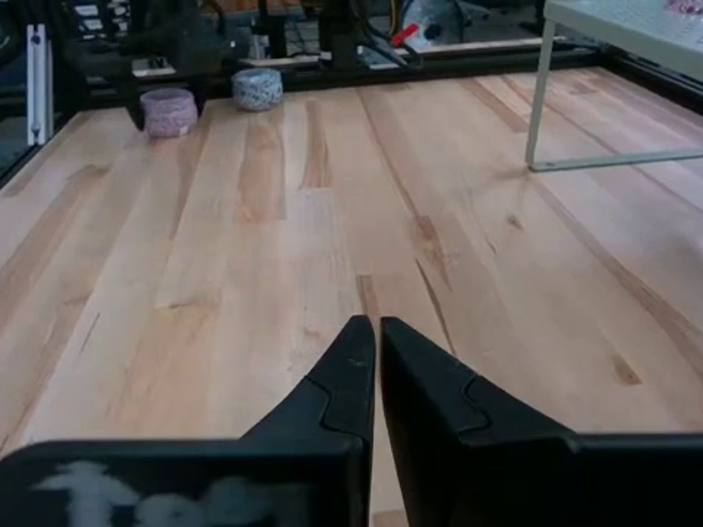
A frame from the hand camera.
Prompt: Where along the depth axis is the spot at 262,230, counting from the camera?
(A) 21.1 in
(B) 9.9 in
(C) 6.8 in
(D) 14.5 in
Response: (D)

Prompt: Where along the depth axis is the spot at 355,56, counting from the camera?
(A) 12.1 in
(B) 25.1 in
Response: (B)

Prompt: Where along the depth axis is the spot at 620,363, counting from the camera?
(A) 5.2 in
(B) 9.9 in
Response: (B)

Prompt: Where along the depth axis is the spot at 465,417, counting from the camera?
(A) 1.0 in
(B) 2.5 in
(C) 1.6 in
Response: (B)

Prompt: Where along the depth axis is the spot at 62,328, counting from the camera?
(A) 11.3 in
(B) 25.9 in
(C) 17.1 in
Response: (A)

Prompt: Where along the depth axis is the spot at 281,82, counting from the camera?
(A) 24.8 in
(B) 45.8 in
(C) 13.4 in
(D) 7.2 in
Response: (A)

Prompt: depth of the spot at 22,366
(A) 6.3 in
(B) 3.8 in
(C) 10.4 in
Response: (C)

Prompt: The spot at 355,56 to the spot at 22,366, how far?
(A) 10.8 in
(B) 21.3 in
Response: (B)

